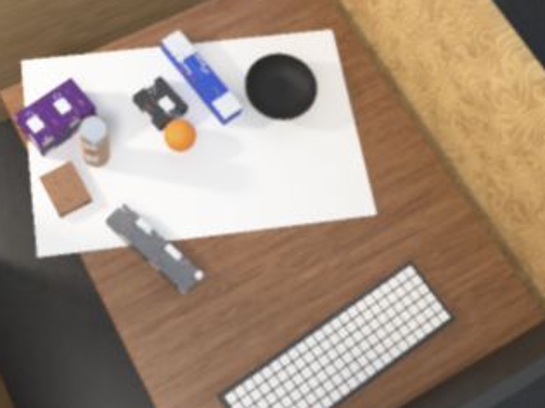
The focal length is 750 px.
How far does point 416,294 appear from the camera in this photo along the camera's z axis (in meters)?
1.41

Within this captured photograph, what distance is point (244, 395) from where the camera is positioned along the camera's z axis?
1.31 m

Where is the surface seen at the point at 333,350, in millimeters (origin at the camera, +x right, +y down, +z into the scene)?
(102, 254, 1355)

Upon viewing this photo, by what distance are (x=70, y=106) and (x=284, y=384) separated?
62.7cm

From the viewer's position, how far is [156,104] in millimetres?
1414

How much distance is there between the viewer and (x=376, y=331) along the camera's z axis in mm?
1378

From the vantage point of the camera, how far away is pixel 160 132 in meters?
1.43

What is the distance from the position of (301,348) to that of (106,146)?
0.49 metres

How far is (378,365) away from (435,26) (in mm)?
606

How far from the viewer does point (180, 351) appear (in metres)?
1.32

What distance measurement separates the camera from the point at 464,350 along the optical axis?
1415 millimetres

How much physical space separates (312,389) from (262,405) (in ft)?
0.30

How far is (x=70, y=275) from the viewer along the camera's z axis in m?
1.99

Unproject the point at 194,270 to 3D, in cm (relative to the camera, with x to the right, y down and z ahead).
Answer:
(-13.9, 11.8, 132.8)

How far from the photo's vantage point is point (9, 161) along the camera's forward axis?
2.04 m

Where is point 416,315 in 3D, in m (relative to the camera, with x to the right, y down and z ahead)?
(0.252, 0.198, 1.403)
